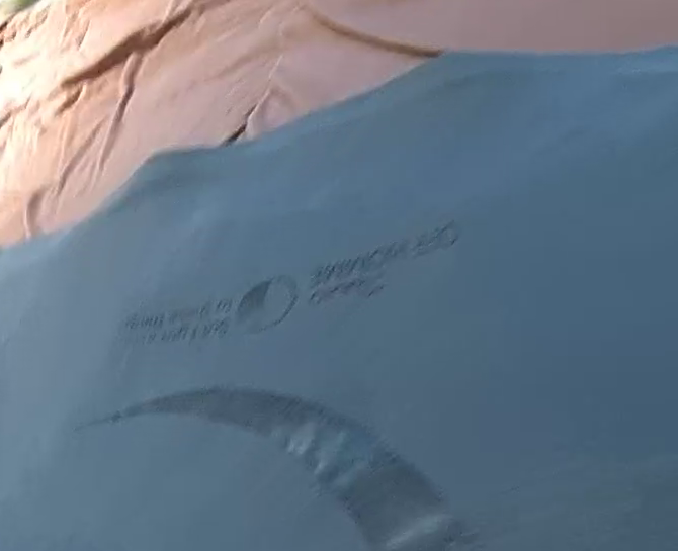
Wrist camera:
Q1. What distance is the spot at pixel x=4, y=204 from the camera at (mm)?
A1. 543 mm

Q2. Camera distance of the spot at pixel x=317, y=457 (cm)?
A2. 19.0 cm

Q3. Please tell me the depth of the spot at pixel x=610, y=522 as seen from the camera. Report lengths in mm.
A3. 137 mm

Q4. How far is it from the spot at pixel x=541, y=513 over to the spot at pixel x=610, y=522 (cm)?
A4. 1.8 cm

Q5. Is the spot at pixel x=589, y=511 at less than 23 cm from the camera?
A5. yes

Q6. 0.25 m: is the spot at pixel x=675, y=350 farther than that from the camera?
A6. no

